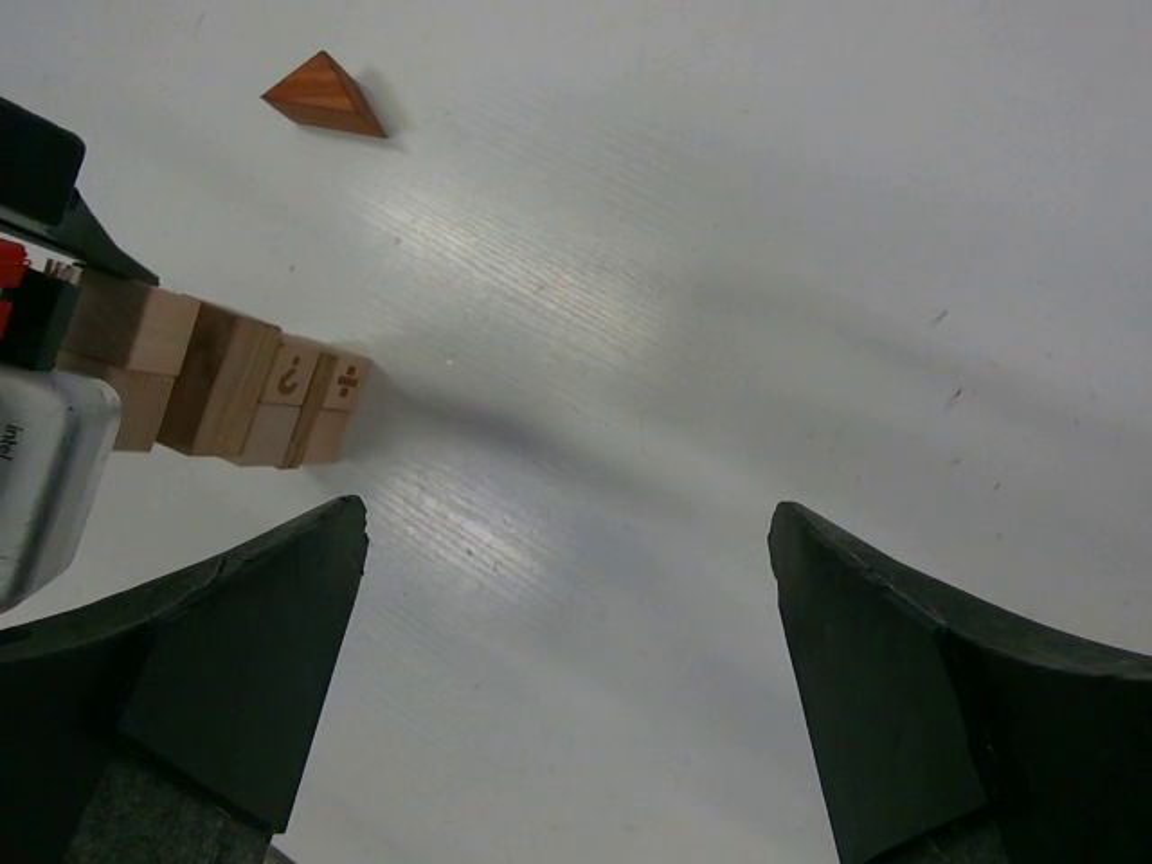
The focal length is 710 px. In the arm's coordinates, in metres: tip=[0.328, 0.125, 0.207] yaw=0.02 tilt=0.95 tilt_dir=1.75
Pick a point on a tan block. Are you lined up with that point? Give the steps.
Tan block: pixel (130, 324)
Going straight down, the gripper lands at: (670, 490)
Gap right in the picture ≈ -0.165 m
Gap up in the picture ≈ 0.057 m
Picture right, in the arm's axes = (cos(yaw), sin(yaw)) = (cos(0.02), sin(0.02)) = (1.000, 0.020)
Picture up, in the arm's axes = (-sin(yaw), cos(yaw)) = (-0.020, 1.000)
Move = gap right × picture right + gap up × picture up = -0.165 × (1.000, 0.020) + 0.057 × (-0.020, 1.000) = (-0.166, 0.054) m
Target = tip + move = (0.328, 0.125) + (-0.166, 0.054) = (0.162, 0.179) m
Distance to move = √((-0.166)² + 0.054²) = 0.175 m
Lined up (within 0.02 m)? 0.175 ≥ 0.02, so no
